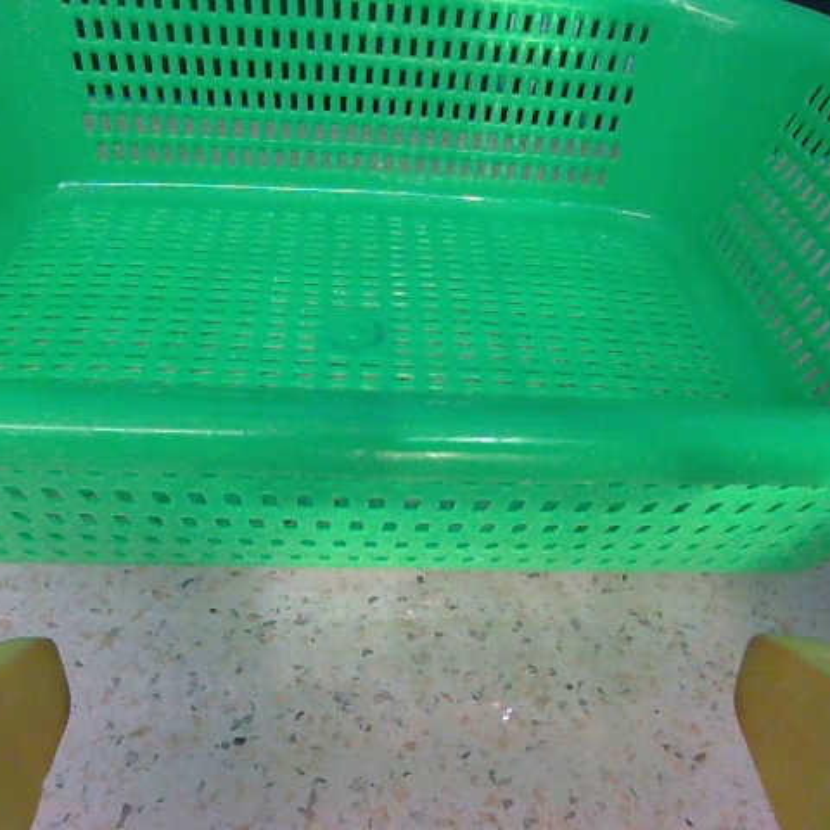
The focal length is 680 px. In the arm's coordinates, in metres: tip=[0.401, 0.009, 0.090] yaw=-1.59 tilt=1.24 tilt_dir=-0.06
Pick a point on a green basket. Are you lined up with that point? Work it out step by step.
Green basket: at (443, 284)
Going straight down, the gripper lands at: (367, 829)
Offset right in the picture ≈ 0.027 m
Offset up in the picture ≈ 0.195 m
Picture right, in the arm's axes = (cos(yaw), sin(yaw)) = (cos(-1.59), sin(-1.59)) = (-0.019, -1.000)
Picture up, in the arm's axes = (-sin(yaw), cos(yaw)) = (1.000, -0.019)
Move = offset right · picture right + offset up · picture up = 0.027 · (-0.019, -1.000) + 0.195 · (1.000, -0.019) = (0.194, -0.031) m
New position = tip + move = (0.401, 0.009) + (0.194, -0.031) = (0.595, -0.022) m
Length of the move = √(0.194² + (-0.031)²) = 0.196 m
Lined up (within 0.02 m)? 0.196 ≥ 0.02, so no
